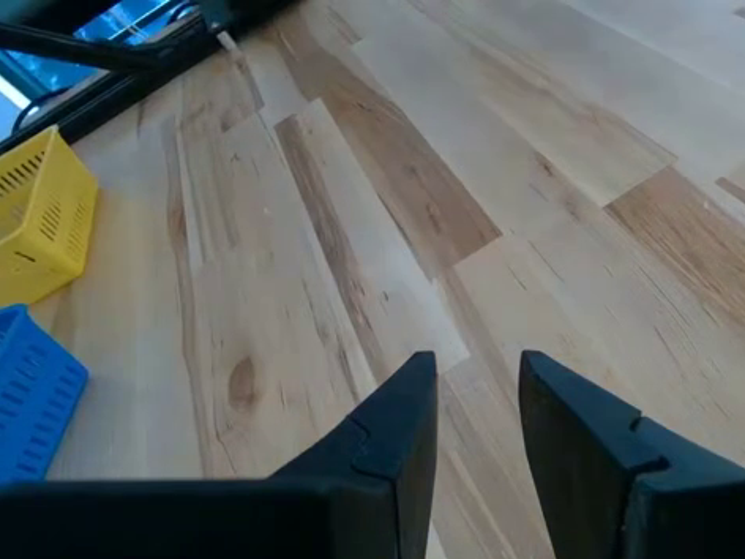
left or right from the fingertips to the blue basket at pixel (3, 379): left
camera-to-blue basket at pixel (3, 379) distance (centimetres): 26.1
